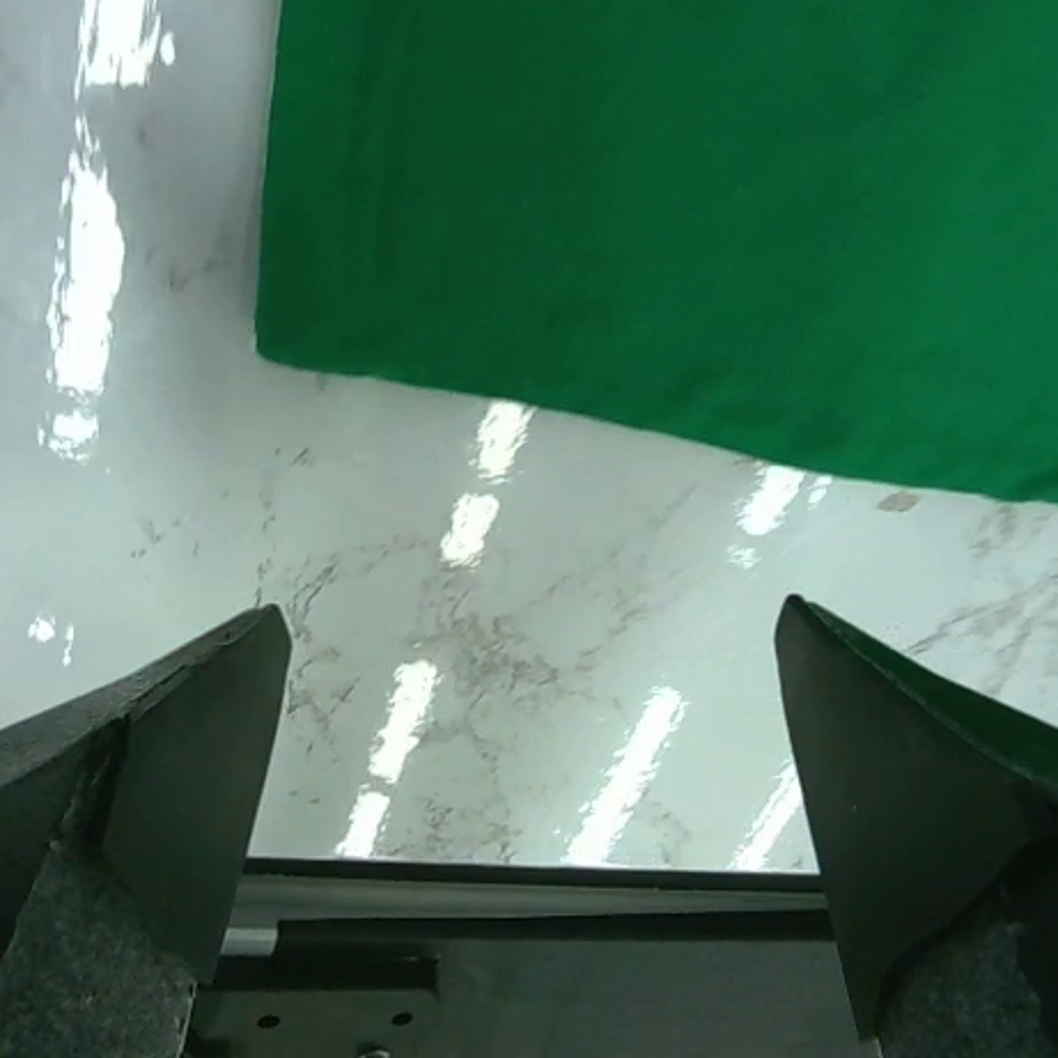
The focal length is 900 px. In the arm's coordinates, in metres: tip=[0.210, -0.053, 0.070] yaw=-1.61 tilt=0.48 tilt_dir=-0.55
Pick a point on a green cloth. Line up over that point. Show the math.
Green cloth: pixel (907, 223)
Spot straight below the gripper: (466, 490)
Gap right in the image ≈ 0.093 m
Gap up in the image ≈ 0.054 m
Image right, in the arm's axes = (cos(yaw), sin(yaw)) = (cos(-1.61), sin(-1.61)) = (-0.039, -0.999)
Image up, in the arm's axes = (-sin(yaw), cos(yaw)) = (0.999, -0.039)
Move = gap right × image right + gap up × image up = 0.093 × (-0.039, -0.999) + 0.054 × (0.999, -0.039) = (0.050, -0.095) m
New position = tip + move = (0.210, -0.053) + (0.050, -0.095) = (0.260, -0.148) m
Distance to move = √(0.050² + (-0.095)²) = 0.107 m
Lined up before the move (within 0.02 m)? 0.107 ≥ 0.02, so no
